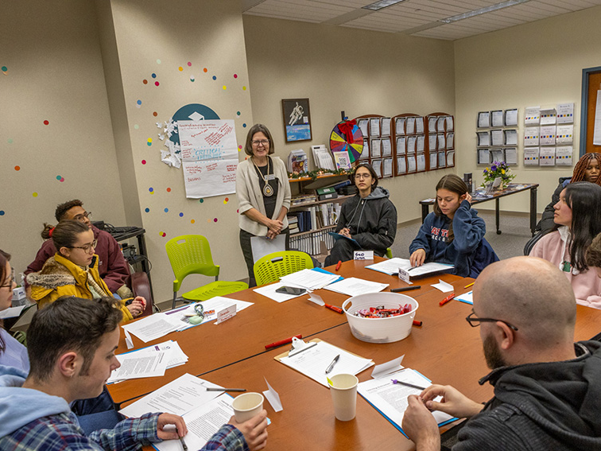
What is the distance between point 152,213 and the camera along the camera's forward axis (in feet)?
13.5

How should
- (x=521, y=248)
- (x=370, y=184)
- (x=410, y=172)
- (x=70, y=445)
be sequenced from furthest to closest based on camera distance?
1. (x=410, y=172)
2. (x=521, y=248)
3. (x=370, y=184)
4. (x=70, y=445)

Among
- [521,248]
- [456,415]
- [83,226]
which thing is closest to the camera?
[456,415]

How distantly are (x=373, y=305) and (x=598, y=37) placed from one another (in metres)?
6.38

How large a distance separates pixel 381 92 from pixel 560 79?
2.70m

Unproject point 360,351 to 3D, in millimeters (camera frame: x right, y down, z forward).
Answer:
(231, 486, 1612)

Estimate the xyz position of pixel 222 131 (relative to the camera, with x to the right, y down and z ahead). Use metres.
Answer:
(-0.81, -0.99, 4.41)

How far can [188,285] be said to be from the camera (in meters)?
4.52

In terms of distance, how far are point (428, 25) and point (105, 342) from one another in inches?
257

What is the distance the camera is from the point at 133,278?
10.2 feet

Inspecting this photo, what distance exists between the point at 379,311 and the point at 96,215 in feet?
11.4

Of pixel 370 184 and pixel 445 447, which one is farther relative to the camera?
pixel 370 184

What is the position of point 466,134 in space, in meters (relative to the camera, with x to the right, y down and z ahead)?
(3.03, -1.67, 7.66)

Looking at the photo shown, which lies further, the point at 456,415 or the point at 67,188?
the point at 67,188

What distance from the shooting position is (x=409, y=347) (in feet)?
5.34

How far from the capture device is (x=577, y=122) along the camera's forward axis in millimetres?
6328

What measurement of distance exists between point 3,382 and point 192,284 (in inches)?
139

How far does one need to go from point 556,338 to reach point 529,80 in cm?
700

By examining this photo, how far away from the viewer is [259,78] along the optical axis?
5207mm

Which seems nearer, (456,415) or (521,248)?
(456,415)

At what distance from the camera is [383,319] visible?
5.29 feet

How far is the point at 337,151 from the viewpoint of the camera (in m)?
6.03

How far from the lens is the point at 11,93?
3.70m
